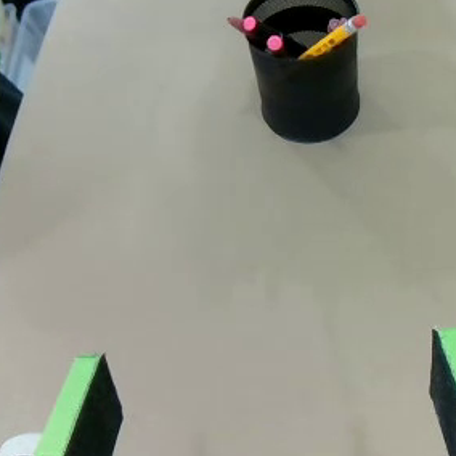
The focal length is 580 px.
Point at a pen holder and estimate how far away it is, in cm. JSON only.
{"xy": [310, 95], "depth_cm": 41.6}
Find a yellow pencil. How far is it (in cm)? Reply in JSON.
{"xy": [342, 34], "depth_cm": 36.2}
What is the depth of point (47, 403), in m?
0.39
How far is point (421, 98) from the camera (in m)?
0.47
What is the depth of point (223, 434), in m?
0.37
